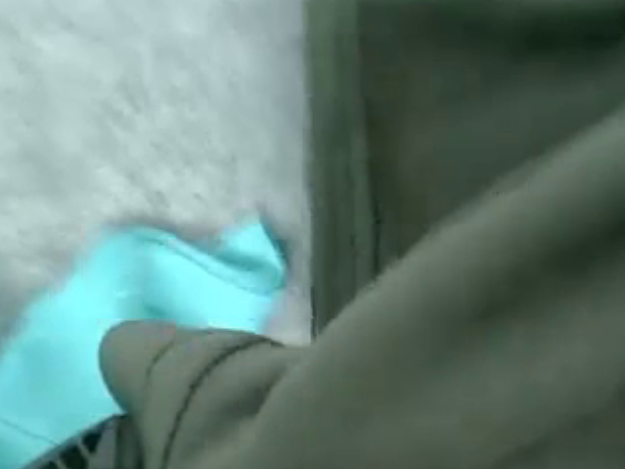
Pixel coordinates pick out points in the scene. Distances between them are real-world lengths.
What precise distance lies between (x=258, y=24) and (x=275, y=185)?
0.046 m

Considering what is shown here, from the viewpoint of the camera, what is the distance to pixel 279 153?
257 millimetres

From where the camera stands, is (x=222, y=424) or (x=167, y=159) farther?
(x=167, y=159)

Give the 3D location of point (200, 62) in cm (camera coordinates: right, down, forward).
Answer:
(-3.2, -5.0, 25.9)

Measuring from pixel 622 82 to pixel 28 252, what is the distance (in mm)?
168

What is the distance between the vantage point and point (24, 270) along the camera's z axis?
0.260m

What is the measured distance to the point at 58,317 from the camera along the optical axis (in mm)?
240

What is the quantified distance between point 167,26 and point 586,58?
0.371ft

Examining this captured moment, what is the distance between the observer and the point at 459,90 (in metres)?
0.238

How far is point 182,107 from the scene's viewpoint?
0.259 meters

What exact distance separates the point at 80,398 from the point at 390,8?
0.130 meters

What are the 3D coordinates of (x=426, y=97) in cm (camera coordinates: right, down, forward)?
(2.9, -3.5, 23.9)

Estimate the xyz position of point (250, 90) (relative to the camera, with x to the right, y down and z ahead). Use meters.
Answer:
(-0.018, -0.041, 0.258)

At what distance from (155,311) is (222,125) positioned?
5.8 cm

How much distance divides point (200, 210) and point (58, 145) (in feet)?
0.155

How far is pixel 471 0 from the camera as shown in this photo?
0.236 metres

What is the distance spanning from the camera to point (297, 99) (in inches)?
10.12

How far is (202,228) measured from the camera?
0.845 feet

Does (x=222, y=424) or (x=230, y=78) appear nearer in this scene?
(x=222, y=424)

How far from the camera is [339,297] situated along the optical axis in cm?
25.1
